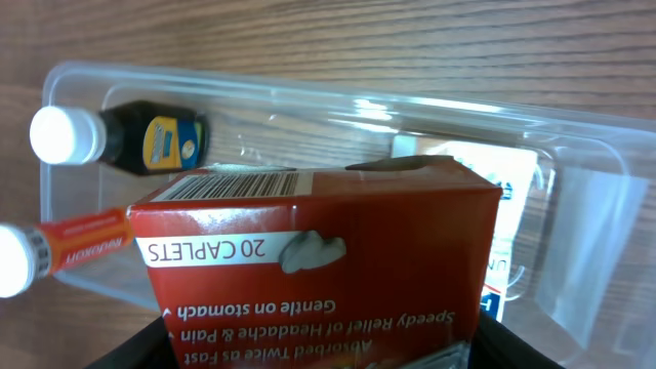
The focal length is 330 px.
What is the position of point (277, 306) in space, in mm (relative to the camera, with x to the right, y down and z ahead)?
(-9, 23, 61)

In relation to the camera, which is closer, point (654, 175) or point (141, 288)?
point (654, 175)

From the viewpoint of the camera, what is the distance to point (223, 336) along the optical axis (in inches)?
2.47

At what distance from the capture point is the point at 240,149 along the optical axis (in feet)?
0.894

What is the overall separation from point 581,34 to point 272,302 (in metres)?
0.257

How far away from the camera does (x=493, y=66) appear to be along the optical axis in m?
0.224

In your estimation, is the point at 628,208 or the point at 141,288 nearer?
the point at 628,208

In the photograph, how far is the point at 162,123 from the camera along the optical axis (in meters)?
0.225

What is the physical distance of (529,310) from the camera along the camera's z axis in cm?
23.4

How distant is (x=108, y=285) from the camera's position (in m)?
0.321

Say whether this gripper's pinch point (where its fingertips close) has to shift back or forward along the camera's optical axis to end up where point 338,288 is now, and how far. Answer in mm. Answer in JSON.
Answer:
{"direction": "back", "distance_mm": 34}

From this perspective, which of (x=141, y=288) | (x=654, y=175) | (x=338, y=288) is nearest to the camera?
(x=338, y=288)

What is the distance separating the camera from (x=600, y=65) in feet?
0.687

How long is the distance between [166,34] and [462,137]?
0.831 ft

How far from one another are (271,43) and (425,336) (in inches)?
9.69

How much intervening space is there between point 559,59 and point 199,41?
26.5 centimetres

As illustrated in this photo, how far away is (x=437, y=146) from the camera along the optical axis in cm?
19.0

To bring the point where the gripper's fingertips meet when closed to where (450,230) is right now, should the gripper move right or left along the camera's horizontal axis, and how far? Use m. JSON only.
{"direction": "right", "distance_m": 0.022}

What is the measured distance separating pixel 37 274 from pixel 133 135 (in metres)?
0.090

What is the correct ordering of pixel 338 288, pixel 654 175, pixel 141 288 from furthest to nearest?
pixel 141 288, pixel 654 175, pixel 338 288

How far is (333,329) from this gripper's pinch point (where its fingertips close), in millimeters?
32

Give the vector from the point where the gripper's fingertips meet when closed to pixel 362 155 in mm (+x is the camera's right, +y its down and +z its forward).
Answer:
(28, -56, 155)

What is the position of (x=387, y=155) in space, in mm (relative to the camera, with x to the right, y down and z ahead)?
(46, -21, 246)

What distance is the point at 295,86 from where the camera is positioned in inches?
10.13

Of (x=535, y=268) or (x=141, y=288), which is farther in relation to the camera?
(x=141, y=288)

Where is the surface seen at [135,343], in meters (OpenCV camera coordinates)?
(-0.036, 0.030, 0.062)

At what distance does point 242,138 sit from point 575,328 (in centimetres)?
28.1
